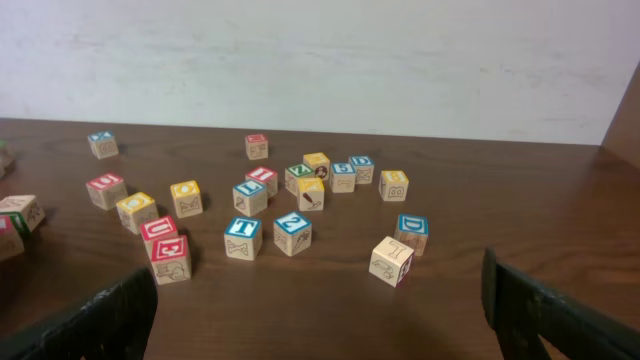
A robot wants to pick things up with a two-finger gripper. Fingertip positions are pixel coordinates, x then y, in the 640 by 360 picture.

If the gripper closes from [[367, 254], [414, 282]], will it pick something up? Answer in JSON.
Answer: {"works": true}

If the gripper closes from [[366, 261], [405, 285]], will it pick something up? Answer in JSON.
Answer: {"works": true}

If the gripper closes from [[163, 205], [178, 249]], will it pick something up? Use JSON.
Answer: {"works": false, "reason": "finger_hits_object"}

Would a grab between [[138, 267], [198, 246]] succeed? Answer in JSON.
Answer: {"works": true}

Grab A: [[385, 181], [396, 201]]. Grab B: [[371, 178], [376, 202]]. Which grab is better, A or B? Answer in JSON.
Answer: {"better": "A", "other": "slips"}

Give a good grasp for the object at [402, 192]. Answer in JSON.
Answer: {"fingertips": [[368, 186], [414, 191]]}

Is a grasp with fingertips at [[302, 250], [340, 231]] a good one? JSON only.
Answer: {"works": false, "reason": "finger_hits_object"}

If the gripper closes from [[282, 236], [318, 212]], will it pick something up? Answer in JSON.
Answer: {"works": false, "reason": "finger_hits_object"}

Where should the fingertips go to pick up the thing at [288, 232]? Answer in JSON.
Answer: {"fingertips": [[272, 224], [302, 263]]}

